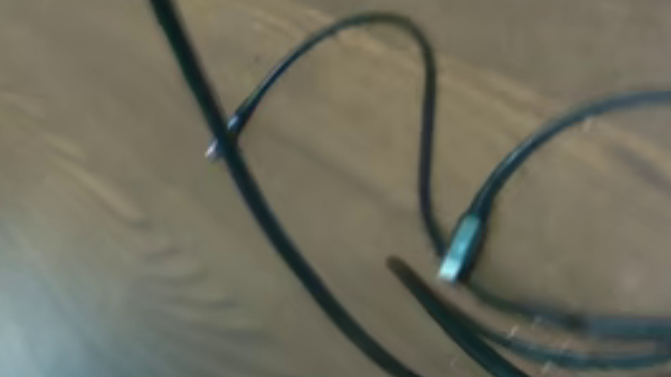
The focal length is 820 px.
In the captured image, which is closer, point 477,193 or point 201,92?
point 477,193

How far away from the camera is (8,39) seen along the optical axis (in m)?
0.729

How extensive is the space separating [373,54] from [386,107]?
40mm

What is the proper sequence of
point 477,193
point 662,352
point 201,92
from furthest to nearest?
point 201,92 > point 477,193 > point 662,352

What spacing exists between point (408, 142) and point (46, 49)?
1.289 feet

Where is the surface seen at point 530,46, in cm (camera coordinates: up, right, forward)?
(6.6, 8.9, 40.7)

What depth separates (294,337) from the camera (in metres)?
0.402

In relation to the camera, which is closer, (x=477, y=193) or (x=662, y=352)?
(x=662, y=352)

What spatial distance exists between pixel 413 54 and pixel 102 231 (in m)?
0.228

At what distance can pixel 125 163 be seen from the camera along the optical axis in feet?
1.773

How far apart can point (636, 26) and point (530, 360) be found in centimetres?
15.4

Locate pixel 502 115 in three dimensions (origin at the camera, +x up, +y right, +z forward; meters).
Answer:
(0.034, 0.075, 0.398)

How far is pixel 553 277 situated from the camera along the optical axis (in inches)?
13.71

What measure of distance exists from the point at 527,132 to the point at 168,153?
9.19 inches

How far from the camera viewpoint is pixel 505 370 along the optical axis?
34.0 cm

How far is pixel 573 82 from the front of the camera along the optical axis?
38.6cm

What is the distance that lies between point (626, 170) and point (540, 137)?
4.2cm

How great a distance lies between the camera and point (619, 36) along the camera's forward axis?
384 mm

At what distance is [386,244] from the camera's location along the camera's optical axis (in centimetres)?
39.9

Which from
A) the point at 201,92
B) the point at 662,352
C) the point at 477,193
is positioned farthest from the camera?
the point at 201,92

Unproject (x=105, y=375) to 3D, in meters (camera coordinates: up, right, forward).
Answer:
(-0.109, -0.134, 0.460)

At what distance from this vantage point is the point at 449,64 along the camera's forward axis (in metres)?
0.429
